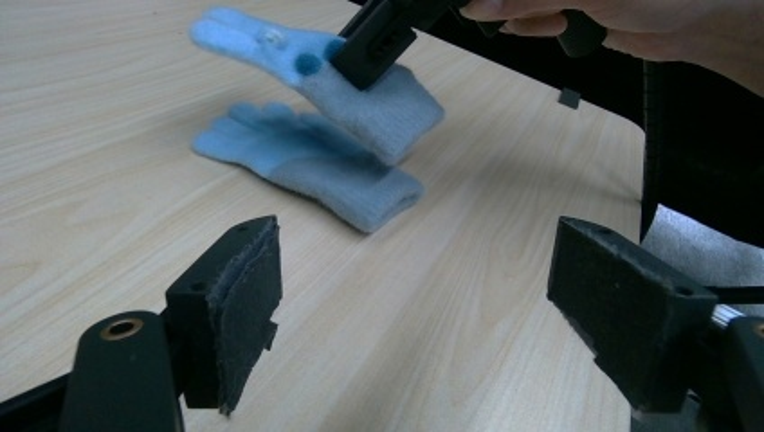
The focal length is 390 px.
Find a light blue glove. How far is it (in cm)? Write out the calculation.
Position in the image: (291, 146)
Endpoints: (224, 117), (410, 205)
Span in pixels = sqrt((410 - 224)^2 + (205 - 117)^2) = 206 px
Physical span ≈ 13.1 cm
Distance from the camera = focal length * physical span / span in pixels = 390 * 13.1 / 206 = 24.8 cm
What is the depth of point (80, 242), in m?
0.168
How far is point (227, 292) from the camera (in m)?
0.070
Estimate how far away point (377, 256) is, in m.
0.199
